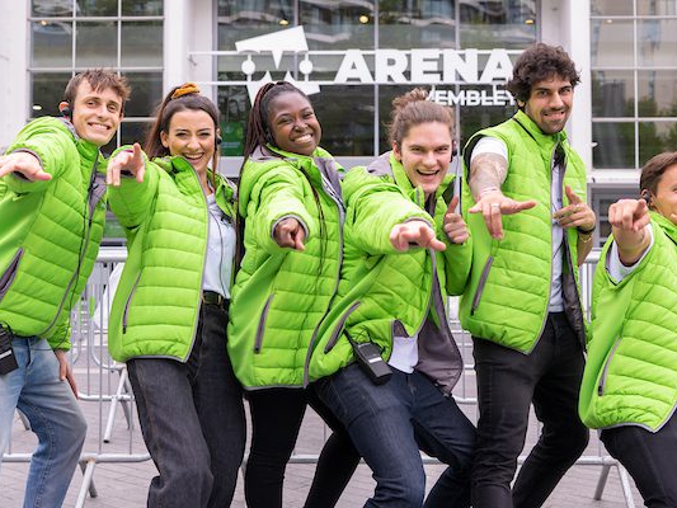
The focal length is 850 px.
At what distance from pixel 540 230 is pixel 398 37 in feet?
51.3

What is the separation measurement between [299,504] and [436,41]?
14.9 metres

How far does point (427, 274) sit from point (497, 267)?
13.1 inches

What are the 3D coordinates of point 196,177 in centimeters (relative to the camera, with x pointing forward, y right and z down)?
(364, -60, -33)

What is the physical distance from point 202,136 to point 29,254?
875 mm

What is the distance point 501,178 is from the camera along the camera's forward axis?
3615 mm

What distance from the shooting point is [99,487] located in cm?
566

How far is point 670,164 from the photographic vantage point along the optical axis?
3.66m

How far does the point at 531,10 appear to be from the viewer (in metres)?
19.0

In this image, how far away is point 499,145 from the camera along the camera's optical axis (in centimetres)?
373

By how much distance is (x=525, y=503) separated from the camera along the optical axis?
4101mm

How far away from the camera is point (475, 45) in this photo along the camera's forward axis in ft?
61.2

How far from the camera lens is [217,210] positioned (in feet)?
12.2

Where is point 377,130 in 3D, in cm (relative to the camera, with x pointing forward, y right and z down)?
(1842, 85, -267)

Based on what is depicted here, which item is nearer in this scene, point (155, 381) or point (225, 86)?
point (155, 381)

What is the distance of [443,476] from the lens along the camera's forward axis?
378 centimetres

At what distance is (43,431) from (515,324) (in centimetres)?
214

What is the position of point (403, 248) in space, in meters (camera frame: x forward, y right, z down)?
(3.06, 0.23, -0.02)

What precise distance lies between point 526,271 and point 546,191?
15.4 inches

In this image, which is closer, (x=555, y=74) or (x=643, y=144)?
(x=555, y=74)

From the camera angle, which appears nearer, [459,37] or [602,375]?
[602,375]
